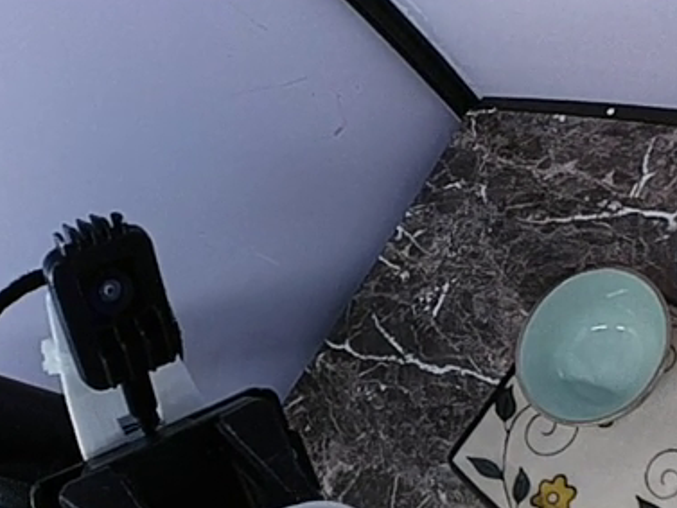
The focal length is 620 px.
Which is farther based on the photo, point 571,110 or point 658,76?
point 571,110

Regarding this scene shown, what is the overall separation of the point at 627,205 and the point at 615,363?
17.4 cm

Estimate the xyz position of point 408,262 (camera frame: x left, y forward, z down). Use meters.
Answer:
(-0.080, 0.699, 0.010)

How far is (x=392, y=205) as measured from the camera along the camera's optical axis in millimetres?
800

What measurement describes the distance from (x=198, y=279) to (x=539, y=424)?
0.404 meters

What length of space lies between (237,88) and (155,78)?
9.5 centimetres

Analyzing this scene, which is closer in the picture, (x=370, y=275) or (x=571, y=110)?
(x=571, y=110)

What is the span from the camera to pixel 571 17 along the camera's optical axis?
21.46 inches

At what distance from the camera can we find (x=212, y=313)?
0.702 m

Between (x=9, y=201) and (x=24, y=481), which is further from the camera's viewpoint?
(x=9, y=201)

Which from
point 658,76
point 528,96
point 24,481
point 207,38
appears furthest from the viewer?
point 528,96

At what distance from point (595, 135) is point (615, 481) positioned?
355 millimetres

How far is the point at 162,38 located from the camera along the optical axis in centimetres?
61.2

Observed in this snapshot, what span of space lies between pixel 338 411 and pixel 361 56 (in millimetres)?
425

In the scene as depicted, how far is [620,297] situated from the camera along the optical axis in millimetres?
420

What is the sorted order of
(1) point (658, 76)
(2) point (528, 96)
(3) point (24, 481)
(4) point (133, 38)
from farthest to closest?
(2) point (528, 96) > (4) point (133, 38) > (1) point (658, 76) > (3) point (24, 481)

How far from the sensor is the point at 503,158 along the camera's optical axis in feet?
2.226

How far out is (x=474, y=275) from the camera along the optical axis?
0.618 meters

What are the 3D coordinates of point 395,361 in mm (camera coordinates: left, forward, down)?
(-60, 629, 110)

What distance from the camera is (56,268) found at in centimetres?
17.3

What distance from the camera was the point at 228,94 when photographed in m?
0.663

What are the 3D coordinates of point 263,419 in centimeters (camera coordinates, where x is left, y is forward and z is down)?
(2.5, 20.4, 5.6)

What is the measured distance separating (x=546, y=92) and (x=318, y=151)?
28.6cm
